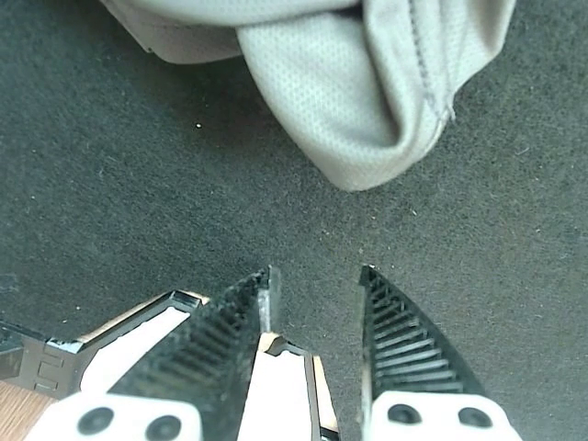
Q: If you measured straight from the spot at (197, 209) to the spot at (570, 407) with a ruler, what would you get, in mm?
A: 196
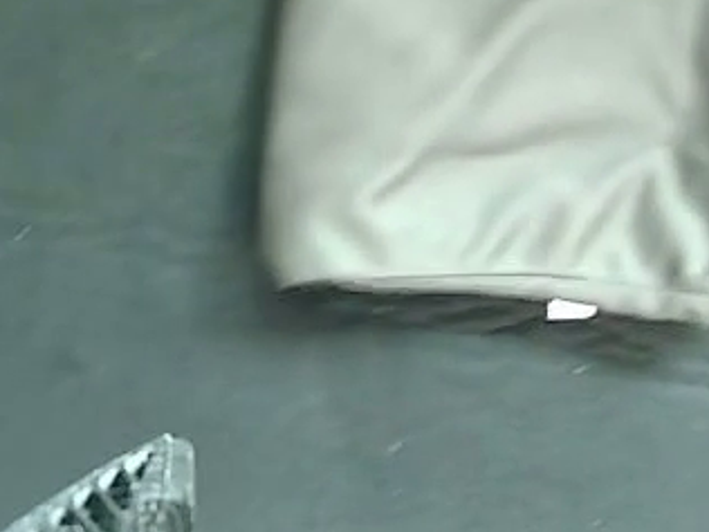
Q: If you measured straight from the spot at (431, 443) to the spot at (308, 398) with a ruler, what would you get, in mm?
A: 43
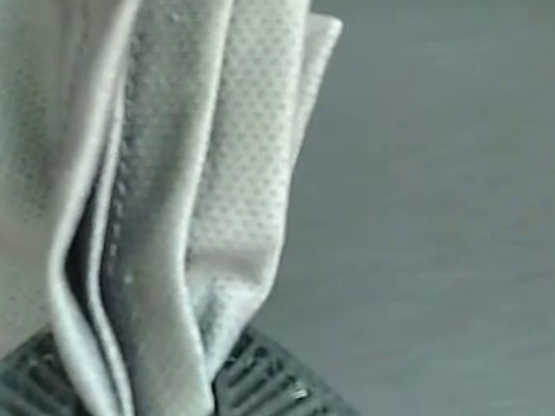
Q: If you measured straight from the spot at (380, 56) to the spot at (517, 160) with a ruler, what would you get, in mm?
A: 42
